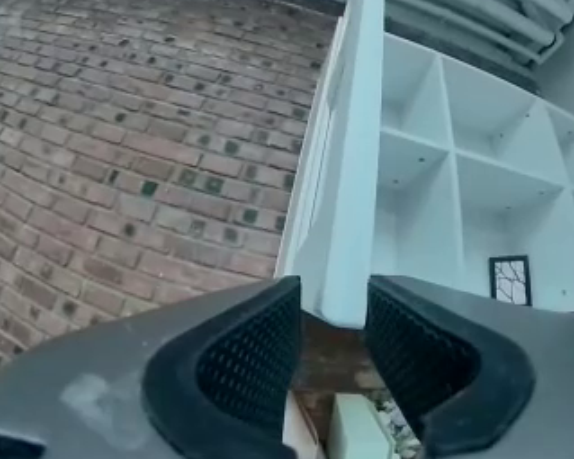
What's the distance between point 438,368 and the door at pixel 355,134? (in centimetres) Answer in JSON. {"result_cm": 9.7}
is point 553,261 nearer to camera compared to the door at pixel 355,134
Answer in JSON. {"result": false}
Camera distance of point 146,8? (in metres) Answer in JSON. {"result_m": 0.820}
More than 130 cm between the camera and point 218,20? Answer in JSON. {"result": false}
